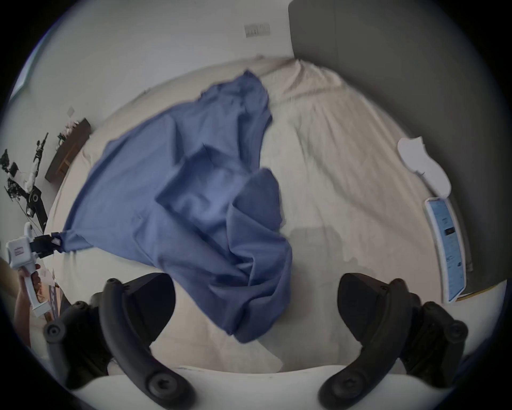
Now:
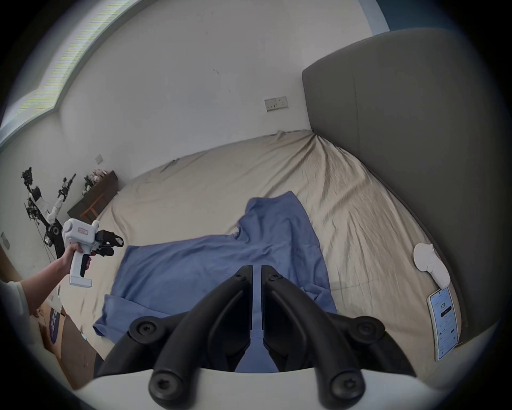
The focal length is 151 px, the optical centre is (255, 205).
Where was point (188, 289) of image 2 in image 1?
[128, 177]
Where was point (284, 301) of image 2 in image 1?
on the gripper
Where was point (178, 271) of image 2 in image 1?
[125, 165]
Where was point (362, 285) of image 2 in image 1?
[331, 156]
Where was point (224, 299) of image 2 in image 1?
on the gripper
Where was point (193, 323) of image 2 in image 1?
on the gripper
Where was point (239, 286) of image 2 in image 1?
on the gripper
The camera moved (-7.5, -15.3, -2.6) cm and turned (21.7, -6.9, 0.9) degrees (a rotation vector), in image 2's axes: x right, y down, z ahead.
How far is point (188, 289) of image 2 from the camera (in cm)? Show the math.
Match in image 1: (128, 177)
Lens distortion: too large to triangulate
Depth ~ 29.9 cm
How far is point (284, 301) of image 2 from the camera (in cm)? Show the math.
Match in image 1: it moves with the camera, so can't triangulate
Depth ~ 6.6 cm
